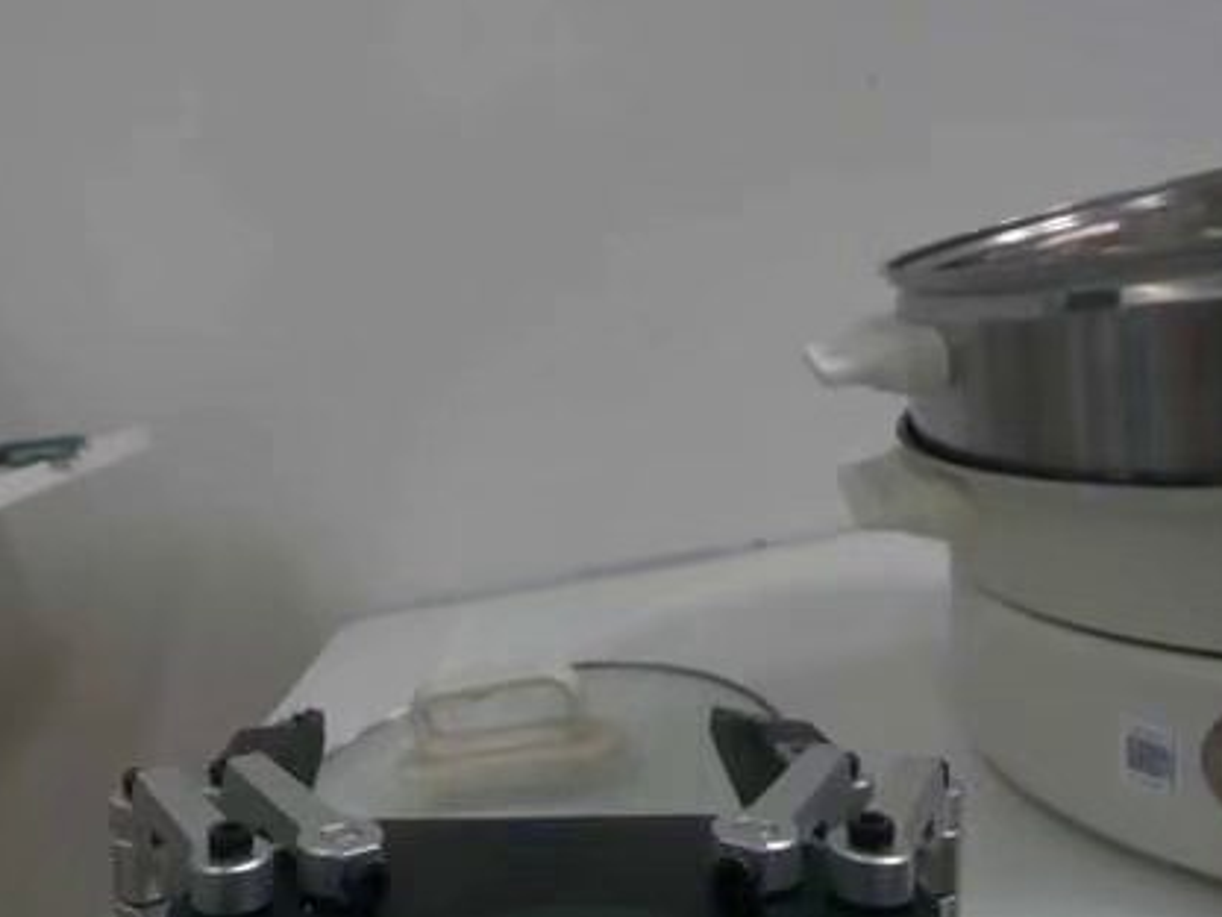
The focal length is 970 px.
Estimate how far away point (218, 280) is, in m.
0.798
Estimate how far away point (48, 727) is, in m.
0.937
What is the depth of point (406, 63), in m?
0.730
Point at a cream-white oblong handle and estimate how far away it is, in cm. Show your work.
Pixel: (888, 354)
Edges: (806, 355), (947, 355)
Size in pixels = 947 - 806 = 141 px
Physical size ≈ 5.5 cm
Distance from the camera = focal length * physical size / size in pixels = 970 * 5.5 / 141 = 37.8 cm
